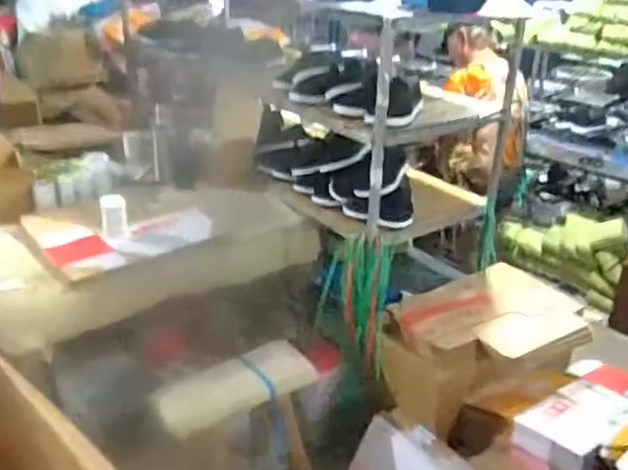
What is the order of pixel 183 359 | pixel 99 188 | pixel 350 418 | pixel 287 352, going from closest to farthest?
pixel 287 352 < pixel 350 418 < pixel 99 188 < pixel 183 359

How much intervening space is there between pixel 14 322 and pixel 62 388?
102.1cm

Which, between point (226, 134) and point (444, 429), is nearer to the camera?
point (444, 429)

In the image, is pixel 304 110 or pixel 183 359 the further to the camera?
pixel 183 359

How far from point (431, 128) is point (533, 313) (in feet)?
2.189

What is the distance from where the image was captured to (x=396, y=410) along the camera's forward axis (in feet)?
5.595

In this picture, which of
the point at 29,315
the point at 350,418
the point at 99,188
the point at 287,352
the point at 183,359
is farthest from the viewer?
the point at 183,359

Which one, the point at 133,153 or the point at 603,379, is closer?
the point at 603,379

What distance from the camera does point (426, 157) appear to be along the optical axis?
2.855 m

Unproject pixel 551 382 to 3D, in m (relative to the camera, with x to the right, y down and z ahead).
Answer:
(0.663, 0.412, 1.755)

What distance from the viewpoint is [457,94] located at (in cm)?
261.1

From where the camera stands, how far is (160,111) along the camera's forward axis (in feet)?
7.303

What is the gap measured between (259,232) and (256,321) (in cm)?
30.4

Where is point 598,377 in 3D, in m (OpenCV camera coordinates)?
(0.857, 0.431, 1.891)

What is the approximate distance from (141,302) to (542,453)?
4.060 feet

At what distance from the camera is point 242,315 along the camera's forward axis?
7.049 ft

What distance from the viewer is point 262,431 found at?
1715 millimetres

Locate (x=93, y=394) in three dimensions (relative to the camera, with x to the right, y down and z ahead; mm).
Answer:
(-858, 624, 2446)

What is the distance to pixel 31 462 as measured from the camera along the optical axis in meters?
1.393

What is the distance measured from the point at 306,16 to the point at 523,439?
1245 mm

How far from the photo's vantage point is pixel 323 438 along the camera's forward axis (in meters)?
1.927

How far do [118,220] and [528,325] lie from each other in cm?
122.8

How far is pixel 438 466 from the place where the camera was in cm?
153.7
